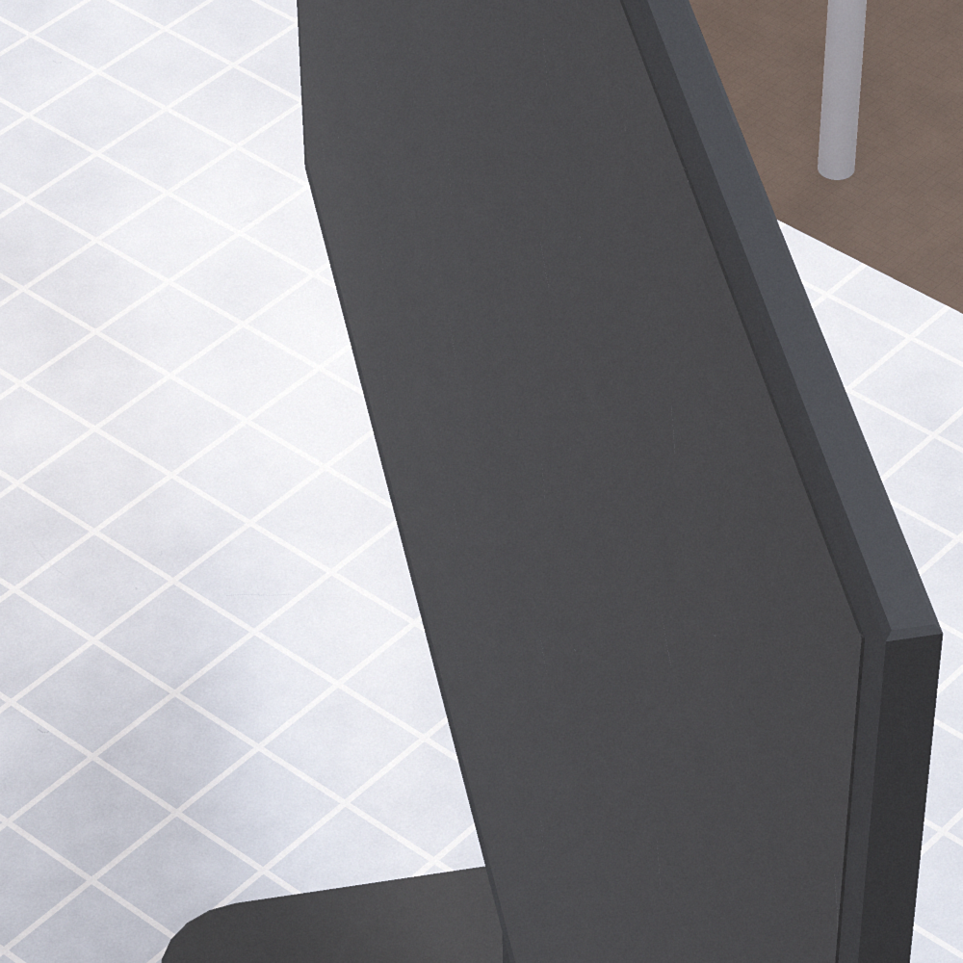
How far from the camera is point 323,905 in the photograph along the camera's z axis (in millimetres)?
1137

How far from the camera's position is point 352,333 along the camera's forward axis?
112.5cm

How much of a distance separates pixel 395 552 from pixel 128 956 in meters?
0.190

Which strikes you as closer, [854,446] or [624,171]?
[854,446]

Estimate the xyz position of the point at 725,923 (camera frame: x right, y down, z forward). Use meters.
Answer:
(0.042, 0.076, 0.660)

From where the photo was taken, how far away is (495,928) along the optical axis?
112.9cm

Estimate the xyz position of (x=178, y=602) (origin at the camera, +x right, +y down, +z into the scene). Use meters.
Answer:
(-0.098, 0.039, 1.248)

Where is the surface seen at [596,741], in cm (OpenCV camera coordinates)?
(2.3, 5.2, 77.3)

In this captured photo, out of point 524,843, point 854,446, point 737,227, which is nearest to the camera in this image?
point 854,446

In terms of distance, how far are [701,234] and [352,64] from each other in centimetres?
44.5

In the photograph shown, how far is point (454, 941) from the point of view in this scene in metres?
1.126

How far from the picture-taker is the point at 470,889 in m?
1.141

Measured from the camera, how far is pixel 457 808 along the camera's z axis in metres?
1.179

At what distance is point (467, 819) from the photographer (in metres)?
1.175

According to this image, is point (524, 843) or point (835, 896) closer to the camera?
point (835, 896)

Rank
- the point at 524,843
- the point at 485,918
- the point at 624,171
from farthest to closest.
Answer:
the point at 485,918, the point at 524,843, the point at 624,171

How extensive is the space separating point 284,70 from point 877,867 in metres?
0.949

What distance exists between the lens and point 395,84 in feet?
3.120

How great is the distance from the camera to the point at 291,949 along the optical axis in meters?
1.124

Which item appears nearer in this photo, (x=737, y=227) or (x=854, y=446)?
(x=854, y=446)

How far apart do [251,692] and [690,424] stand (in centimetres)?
60.1

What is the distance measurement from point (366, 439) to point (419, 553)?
27.6 centimetres

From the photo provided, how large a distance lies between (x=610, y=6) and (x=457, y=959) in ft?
1.700
